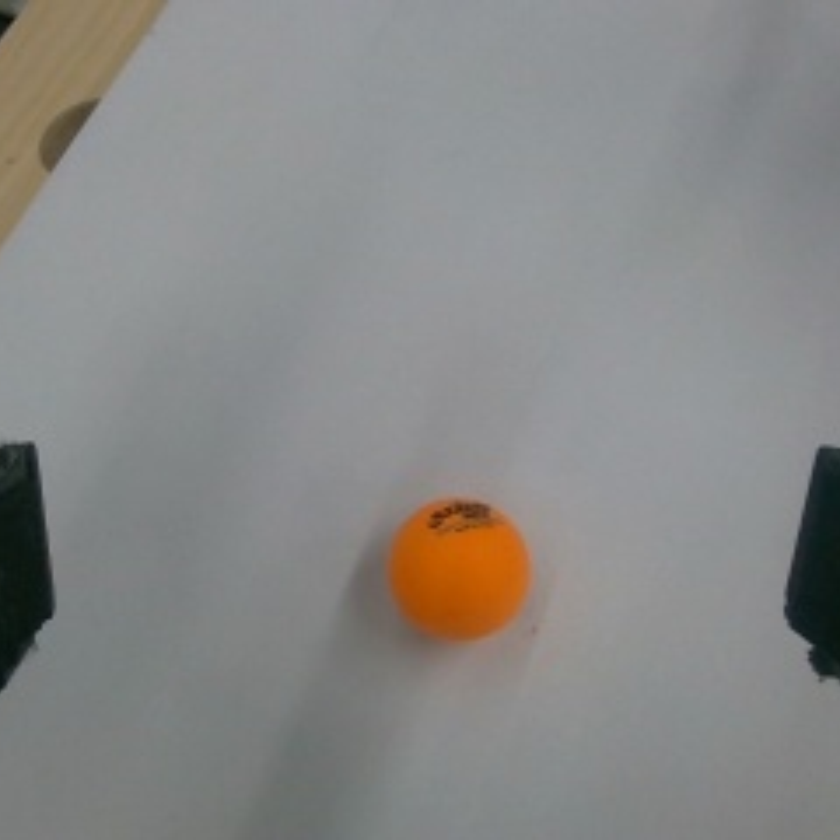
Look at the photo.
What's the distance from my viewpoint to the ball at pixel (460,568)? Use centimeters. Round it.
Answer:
21
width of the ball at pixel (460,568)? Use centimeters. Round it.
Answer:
4
